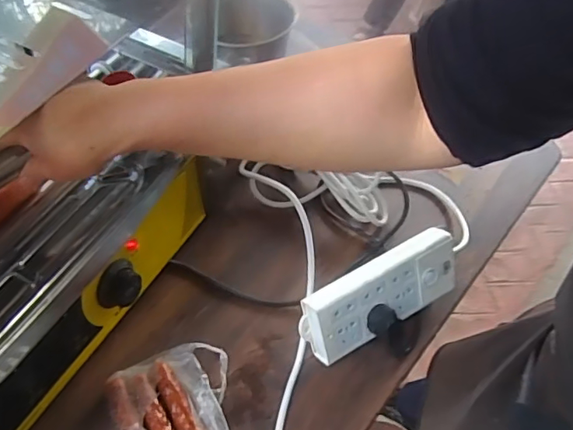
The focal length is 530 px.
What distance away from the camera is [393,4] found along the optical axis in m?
2.280

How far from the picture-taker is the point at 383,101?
385 millimetres

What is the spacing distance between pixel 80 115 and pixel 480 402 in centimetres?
52.7

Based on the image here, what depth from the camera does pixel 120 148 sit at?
359mm

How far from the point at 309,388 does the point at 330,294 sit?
0.111 metres

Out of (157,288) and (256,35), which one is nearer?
(157,288)

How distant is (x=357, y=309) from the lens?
583mm

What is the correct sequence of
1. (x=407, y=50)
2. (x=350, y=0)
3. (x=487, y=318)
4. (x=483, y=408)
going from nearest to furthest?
(x=407, y=50)
(x=483, y=408)
(x=487, y=318)
(x=350, y=0)

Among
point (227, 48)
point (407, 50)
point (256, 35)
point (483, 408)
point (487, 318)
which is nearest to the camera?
point (407, 50)

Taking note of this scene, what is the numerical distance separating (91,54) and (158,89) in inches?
10.70

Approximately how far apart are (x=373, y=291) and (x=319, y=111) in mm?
270

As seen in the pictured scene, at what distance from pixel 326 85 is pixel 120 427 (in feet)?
1.187

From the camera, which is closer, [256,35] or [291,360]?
[291,360]

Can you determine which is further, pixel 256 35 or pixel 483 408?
pixel 256 35

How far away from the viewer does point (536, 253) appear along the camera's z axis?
1690 millimetres

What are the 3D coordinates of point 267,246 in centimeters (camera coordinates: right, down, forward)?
(-2.7, 4.2, 69.1)

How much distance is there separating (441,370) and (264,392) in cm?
27.5

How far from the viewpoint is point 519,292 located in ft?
5.282

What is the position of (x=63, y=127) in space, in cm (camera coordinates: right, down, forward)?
(-15.8, -6.2, 35.8)

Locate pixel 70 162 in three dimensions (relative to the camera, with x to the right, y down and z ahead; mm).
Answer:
(-153, -37, 356)

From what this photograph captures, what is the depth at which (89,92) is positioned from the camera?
36.9cm

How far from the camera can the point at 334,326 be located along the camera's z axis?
573 millimetres

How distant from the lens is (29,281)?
1.585 ft
